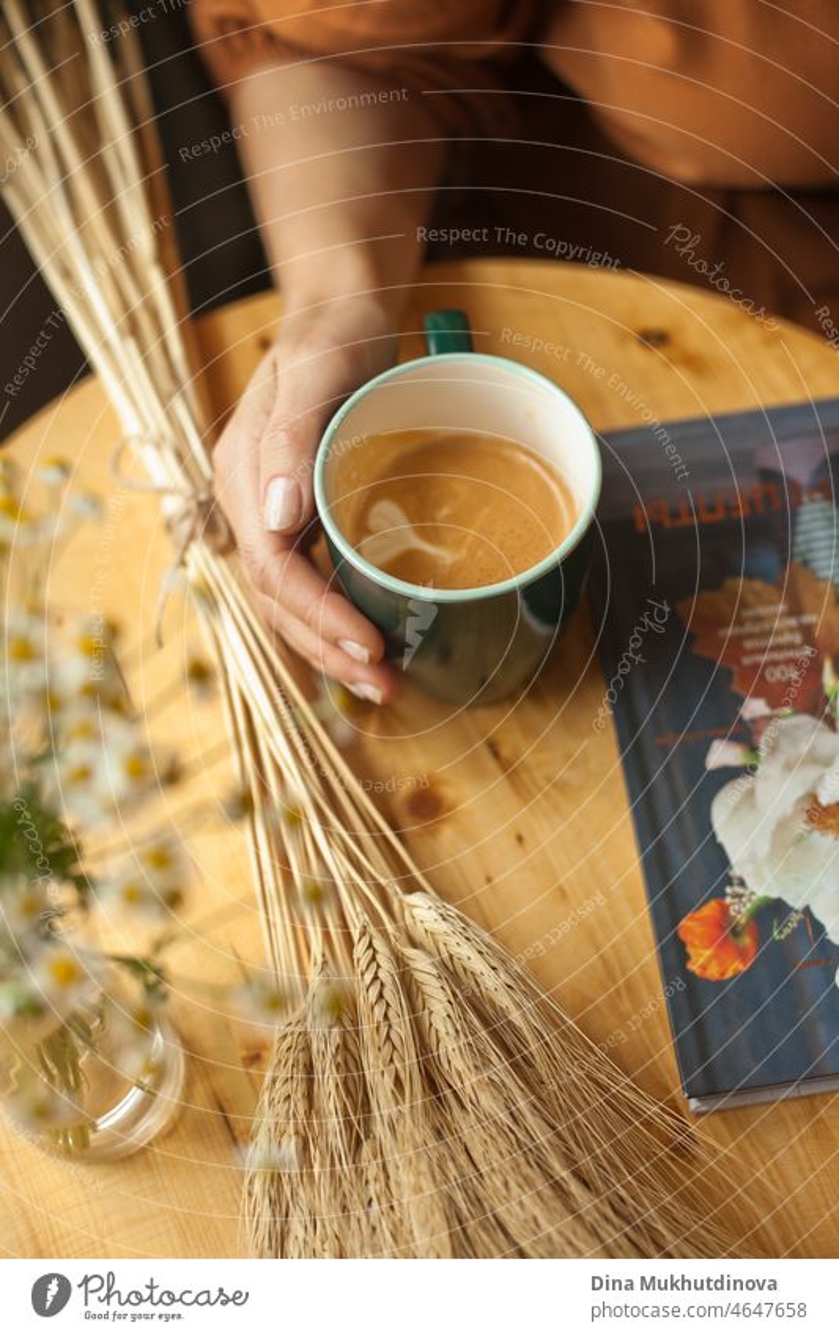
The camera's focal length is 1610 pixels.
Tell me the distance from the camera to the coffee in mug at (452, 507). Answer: 0.49 metres
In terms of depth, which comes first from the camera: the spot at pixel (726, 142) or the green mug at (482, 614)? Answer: the green mug at (482, 614)
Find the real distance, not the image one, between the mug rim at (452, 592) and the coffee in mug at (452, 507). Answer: 0.05 metres
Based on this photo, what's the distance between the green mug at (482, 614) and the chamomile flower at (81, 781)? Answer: 0.14 metres
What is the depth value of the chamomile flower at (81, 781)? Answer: 0.49 metres
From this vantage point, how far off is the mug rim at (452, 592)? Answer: 0.44 metres
